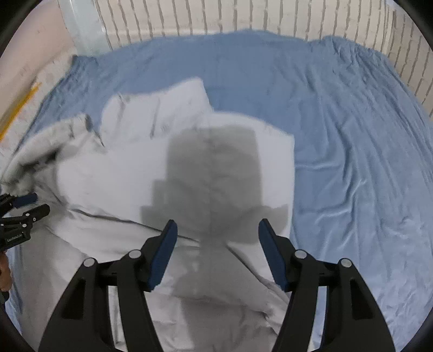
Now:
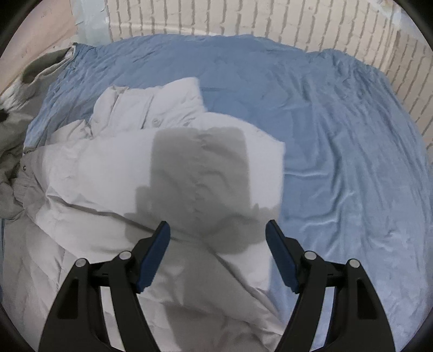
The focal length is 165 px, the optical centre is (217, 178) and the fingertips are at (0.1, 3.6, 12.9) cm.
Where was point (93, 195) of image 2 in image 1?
[111, 206]
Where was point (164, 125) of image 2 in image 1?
[173, 129]
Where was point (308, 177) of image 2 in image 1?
[319, 168]
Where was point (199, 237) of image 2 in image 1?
[214, 235]
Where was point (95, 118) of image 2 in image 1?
[103, 128]
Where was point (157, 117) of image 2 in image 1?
[165, 122]
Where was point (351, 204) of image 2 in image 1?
[363, 193]
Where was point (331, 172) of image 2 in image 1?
[342, 162]
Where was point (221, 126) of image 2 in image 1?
[230, 125]
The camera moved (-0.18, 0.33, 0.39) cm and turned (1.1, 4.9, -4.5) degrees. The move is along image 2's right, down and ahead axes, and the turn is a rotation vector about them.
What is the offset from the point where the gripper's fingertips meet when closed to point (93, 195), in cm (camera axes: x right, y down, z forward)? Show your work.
Same point in image 1: (111, 206)
Lens distortion: too large to triangulate
Depth ≈ 14.4 cm
Right of the camera ≈ -13.6 cm
Down from the camera ≈ 1.8 cm
From the fingertips = (right, down, depth) − fingertips = (-13.6, 1.8, 14.4) − (0.1, 3.6, 12.9) = (-13.7, -1.8, 1.5) cm
Between the fingers? no
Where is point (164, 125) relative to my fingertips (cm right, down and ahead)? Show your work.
Same point in image 1: (173, 129)
Lens distortion: small
Without the rotation = (173, 129) rotated by (-1.1, -4.9, 4.5) degrees = (162, 127)
Shift in x = 162 − 164 = -2 px, too small to triangulate
Depth ≈ 22.1 cm
Right of the camera ≈ -7.6 cm
Down from the camera ≈ -7.7 cm
From the fingertips = (right, down, depth) − fingertips = (-7.6, -7.7, 22.1) − (0.1, 3.6, 12.9) = (-7.7, -11.3, 9.2) cm
Between the fingers? no
